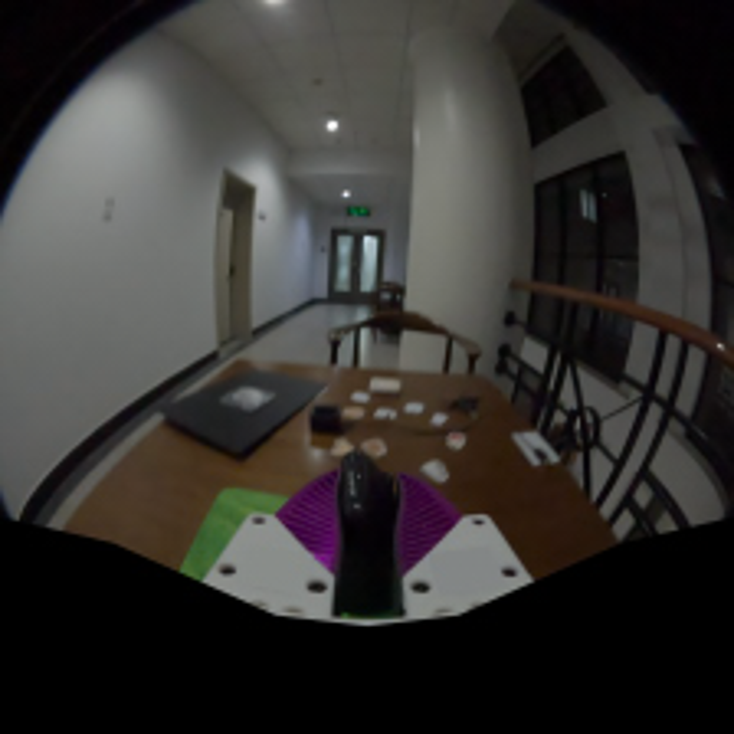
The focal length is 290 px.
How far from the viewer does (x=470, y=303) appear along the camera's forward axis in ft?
4.872

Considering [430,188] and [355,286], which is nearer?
[430,188]

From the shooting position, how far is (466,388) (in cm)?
67.9

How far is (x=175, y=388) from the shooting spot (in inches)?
82.79

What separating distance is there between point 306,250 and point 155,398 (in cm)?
504.6

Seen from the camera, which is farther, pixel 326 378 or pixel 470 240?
pixel 470 240

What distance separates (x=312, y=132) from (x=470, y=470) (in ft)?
15.005

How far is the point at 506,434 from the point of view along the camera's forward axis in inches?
18.75

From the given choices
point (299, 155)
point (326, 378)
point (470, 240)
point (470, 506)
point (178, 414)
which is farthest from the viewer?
point (299, 155)

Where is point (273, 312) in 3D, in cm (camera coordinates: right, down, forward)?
(-157.1, -88.8, 457.6)

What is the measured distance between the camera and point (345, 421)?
1.647 feet

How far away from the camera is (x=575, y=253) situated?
149.81 inches

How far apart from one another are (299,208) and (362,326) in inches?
187.26

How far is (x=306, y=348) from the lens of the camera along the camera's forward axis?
343.1 centimetres

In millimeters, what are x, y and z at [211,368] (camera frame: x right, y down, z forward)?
(-1588, 27, 2615)

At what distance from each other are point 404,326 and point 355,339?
0.822ft

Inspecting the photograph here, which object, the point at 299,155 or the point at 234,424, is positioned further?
the point at 299,155

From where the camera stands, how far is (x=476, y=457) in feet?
1.351

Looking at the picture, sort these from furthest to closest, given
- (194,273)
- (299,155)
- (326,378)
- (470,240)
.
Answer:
(299,155) → (194,273) → (470,240) → (326,378)

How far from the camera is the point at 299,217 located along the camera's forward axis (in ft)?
16.522

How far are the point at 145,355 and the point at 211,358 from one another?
3.522 ft

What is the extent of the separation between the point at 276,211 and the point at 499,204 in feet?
11.975

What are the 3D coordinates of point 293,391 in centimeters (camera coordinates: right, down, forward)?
(-15.5, 5.3, 58.6)
